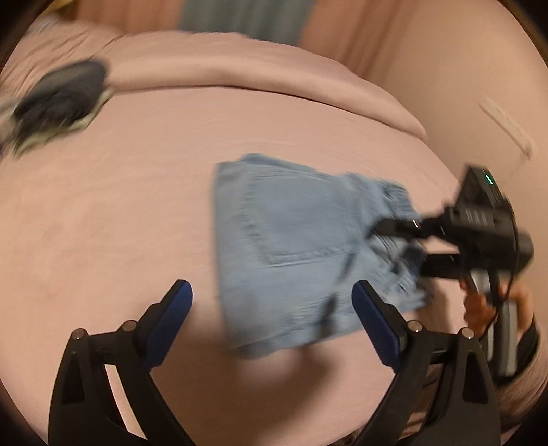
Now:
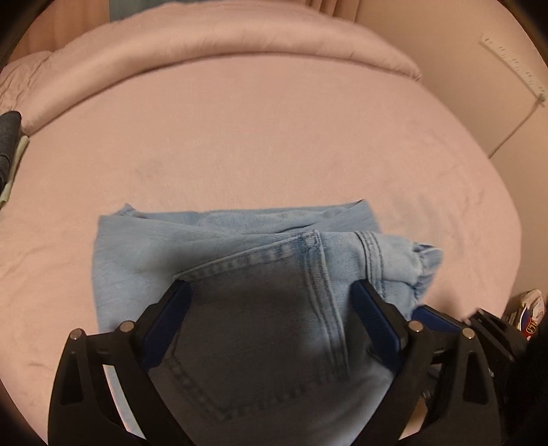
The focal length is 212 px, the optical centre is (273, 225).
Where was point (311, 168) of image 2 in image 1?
[352, 172]
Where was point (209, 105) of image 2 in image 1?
[292, 126]
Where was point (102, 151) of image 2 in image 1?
[220, 125]
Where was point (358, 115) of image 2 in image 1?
[377, 154]
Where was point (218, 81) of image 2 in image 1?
[293, 113]
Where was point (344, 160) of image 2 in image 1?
[369, 173]
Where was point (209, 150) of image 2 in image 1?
[298, 148]
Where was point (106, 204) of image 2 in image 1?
[233, 153]
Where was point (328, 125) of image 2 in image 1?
[360, 155]
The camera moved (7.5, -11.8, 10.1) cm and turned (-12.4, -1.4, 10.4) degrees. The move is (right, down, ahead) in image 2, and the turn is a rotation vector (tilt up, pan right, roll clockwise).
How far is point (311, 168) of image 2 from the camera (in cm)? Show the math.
In image 1: (352, 172)
Lens distortion: too large to triangulate
Depth by eye ≈ 17.8 cm
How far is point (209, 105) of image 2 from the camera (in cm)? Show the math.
In image 1: (292, 126)
Lens distortion: too large to triangulate
Depth by eye ≈ 20.3 cm
